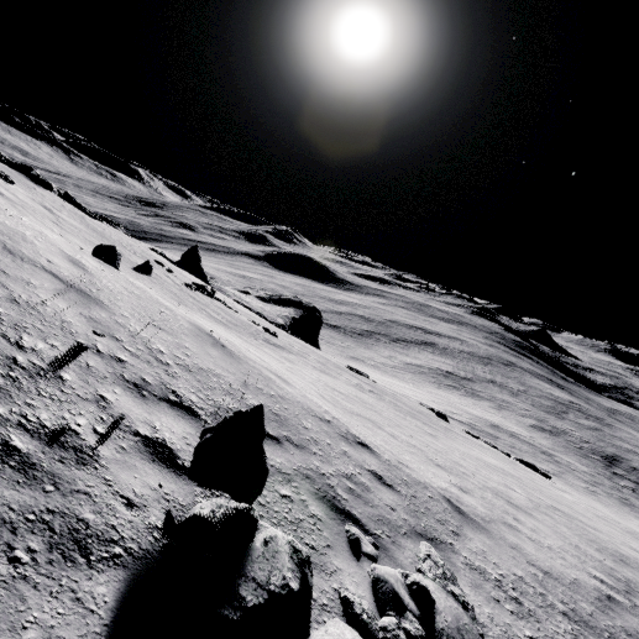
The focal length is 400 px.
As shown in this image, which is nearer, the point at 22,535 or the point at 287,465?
the point at 22,535

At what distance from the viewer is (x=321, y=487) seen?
17.0 feet

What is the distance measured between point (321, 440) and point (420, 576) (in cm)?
241

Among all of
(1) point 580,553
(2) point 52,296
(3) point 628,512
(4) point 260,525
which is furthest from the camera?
(3) point 628,512

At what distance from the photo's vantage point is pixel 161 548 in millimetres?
2710

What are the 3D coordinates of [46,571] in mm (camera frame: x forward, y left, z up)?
(2070, 1418, -1307)

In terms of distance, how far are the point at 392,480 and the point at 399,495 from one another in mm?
402

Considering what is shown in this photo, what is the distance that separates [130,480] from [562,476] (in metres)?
34.5

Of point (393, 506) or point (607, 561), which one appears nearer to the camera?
point (393, 506)

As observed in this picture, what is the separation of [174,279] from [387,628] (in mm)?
16832

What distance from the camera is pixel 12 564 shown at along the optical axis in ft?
6.52

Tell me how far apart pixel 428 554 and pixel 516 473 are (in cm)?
1294

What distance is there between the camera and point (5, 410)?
275 centimetres

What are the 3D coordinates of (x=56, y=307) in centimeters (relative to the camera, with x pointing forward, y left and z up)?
(450, 302, 14)

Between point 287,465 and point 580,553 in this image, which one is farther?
point 580,553

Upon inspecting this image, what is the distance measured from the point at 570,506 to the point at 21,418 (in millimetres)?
17947

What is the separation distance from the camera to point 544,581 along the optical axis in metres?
7.26

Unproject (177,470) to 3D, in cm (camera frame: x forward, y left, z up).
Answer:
(354, 127, -134)

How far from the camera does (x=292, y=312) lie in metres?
55.8

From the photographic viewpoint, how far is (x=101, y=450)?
122 inches

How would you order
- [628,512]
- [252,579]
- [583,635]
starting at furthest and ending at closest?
1. [628,512]
2. [583,635]
3. [252,579]

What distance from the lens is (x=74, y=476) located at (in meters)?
2.70

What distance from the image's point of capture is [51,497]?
2442mm
